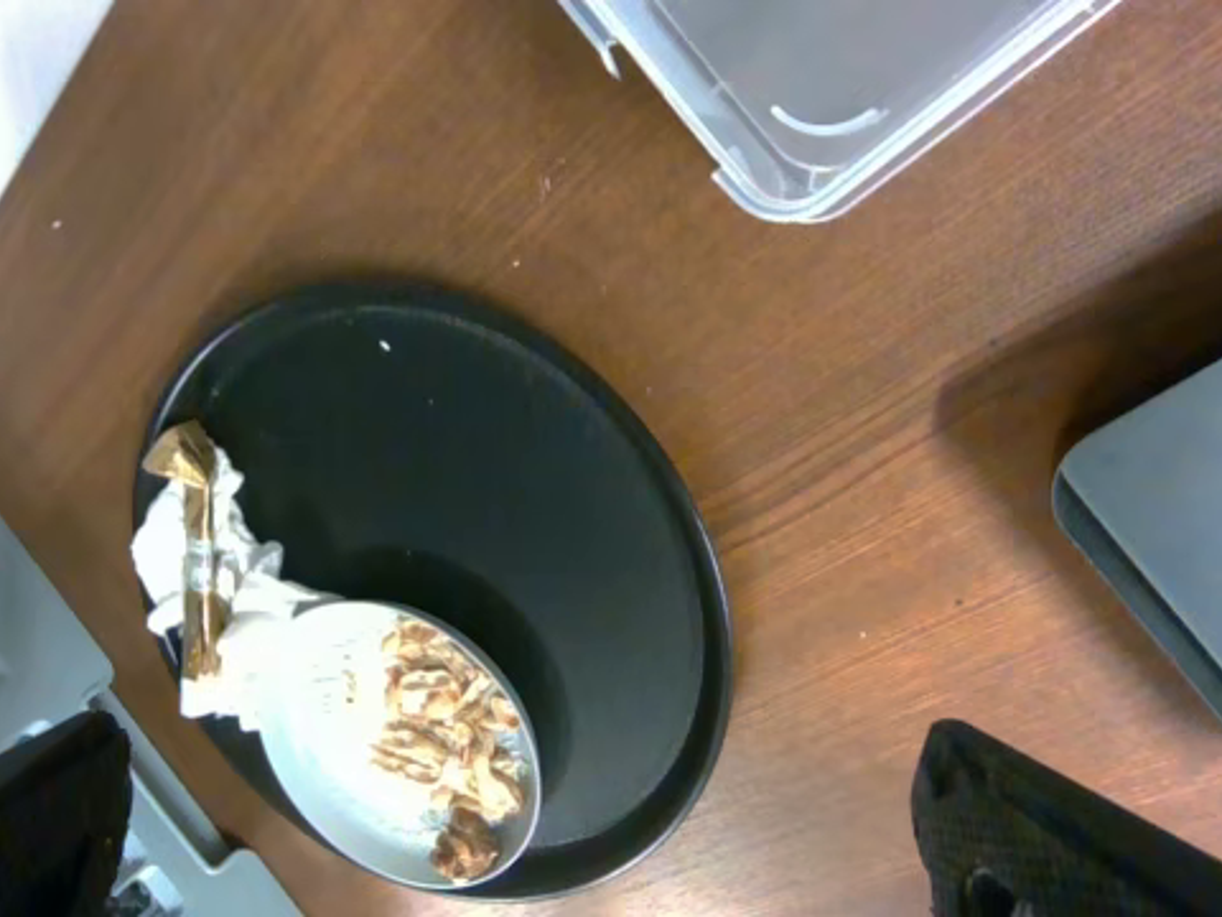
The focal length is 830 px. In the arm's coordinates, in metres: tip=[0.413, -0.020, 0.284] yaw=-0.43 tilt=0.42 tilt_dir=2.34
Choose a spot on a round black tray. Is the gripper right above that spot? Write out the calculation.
Round black tray: pixel (464, 492)
Where the gripper would land: (782, 363)
Error right in the picture ≈ -0.151 m
Error up in the picture ≈ -0.078 m
Picture right, in the arm's axes = (cos(yaw), sin(yaw)) = (cos(-0.43), sin(-0.43)) = (0.909, -0.417)
Picture up, in the arm's axes = (-sin(yaw), cos(yaw)) = (0.417, 0.909)
Move = error right · picture right + error up · picture up = -0.151 · (0.909, -0.417) + (-0.078) · (0.417, 0.909) = (-0.170, -0.008) m
Target = tip + move = (0.413, -0.020) + (-0.170, -0.008) = (0.243, -0.028) m
Distance to move = √((-0.170)² + (-0.008)²) = 0.170 m
Lined up (within 0.02 m)? 0.170 ≥ 0.02, so no
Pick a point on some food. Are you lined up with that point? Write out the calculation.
Food: pixel (454, 714)
Where the gripper would land: (782, 363)
Error right in the picture ≈ -0.155 m
Error up in the picture ≈ -0.205 m
Picture right, in the arm's axes = (cos(yaw), sin(yaw)) = (cos(-0.43), sin(-0.43)) = (0.909, -0.417)
Picture up, in the arm's axes = (-sin(yaw), cos(yaw)) = (0.417, 0.909)
Move = error right · picture right + error up · picture up = -0.155 · (0.909, -0.417) + (-0.205) · (0.417, 0.909) = (-0.226, -0.122) m
Target = tip + move = (0.413, -0.020) + (-0.226, -0.122) = (0.187, -0.142) m
Distance to move = √((-0.226)² + (-0.122)²) = 0.257 m
Lined up (within 0.02 m)? 0.257 ≥ 0.02, so no
